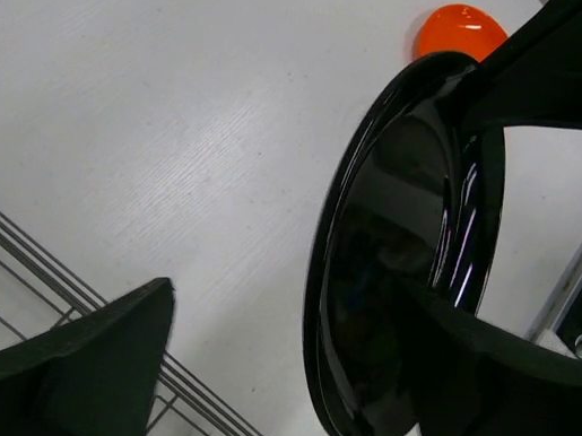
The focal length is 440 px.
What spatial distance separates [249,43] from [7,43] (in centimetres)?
21.4

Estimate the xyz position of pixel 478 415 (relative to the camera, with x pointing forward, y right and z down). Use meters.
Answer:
(0.075, 0.033, 0.035)

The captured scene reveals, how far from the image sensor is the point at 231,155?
43.0cm

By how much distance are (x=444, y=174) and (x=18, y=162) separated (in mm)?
343

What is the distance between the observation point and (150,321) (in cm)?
12.6

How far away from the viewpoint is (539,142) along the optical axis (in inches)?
22.50

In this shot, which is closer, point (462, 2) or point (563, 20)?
point (563, 20)

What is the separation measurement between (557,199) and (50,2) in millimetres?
607

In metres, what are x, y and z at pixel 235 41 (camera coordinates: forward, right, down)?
(0.453, -0.056, -0.178)

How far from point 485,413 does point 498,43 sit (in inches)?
23.73

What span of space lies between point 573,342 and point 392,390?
47.9cm

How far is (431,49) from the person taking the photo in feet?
1.732

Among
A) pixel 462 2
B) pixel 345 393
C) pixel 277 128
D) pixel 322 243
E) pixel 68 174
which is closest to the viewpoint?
pixel 322 243

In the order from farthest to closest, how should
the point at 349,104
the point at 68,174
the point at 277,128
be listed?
the point at 349,104 > the point at 277,128 > the point at 68,174

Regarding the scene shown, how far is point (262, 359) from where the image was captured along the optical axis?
0.407m

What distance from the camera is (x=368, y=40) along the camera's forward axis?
1.665ft

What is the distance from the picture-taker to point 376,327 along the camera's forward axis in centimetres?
16.8

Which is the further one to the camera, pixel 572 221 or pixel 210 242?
pixel 572 221

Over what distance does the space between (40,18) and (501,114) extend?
1.298ft

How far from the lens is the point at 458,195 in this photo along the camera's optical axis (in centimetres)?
20.2

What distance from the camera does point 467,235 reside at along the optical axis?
209 millimetres

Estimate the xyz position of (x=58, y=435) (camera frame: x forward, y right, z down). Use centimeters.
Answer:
(7.8, -4.2, 3.9)

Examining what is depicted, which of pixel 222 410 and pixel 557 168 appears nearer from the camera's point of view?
pixel 222 410
